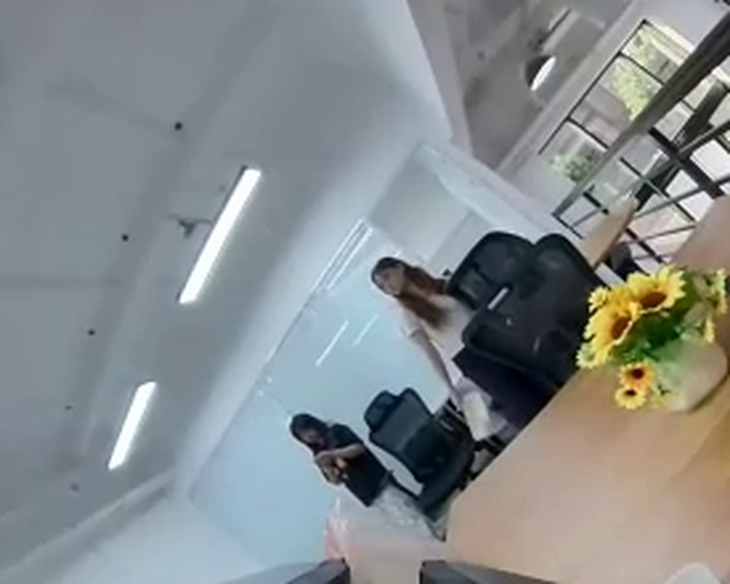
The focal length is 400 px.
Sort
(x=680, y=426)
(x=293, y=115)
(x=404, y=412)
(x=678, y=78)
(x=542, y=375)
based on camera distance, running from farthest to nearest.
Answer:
(x=293, y=115)
(x=404, y=412)
(x=542, y=375)
(x=678, y=78)
(x=680, y=426)

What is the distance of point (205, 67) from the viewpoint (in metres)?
2.87

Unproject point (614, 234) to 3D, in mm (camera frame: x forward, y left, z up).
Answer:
(1516, -1030, 268)

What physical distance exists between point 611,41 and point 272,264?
212.54 inches

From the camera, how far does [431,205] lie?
3766 millimetres

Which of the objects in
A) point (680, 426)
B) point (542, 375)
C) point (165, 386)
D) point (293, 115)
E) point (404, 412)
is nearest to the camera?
point (680, 426)

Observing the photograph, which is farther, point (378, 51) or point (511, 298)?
point (378, 51)

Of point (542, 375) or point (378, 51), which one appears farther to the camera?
point (378, 51)

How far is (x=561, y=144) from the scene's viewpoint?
18.165ft

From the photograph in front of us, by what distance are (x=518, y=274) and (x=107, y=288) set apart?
3.58 m

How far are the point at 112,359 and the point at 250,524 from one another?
99.97 inches

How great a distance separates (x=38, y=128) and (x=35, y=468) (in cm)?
374.3

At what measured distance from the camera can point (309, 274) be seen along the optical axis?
4006 mm

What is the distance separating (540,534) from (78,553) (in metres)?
5.08

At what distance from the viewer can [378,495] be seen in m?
2.57

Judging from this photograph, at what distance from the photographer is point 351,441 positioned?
2.75 meters

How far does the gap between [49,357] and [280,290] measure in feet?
7.61

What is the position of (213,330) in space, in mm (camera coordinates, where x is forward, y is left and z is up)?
(4496, 1756, -413)

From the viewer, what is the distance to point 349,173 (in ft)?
12.61

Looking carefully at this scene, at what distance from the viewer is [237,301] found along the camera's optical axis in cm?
447.6

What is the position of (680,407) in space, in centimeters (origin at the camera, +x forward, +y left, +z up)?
(38.9, -38.2, -12.6)

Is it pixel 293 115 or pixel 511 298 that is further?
pixel 293 115

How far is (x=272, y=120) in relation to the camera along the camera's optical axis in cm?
372.5
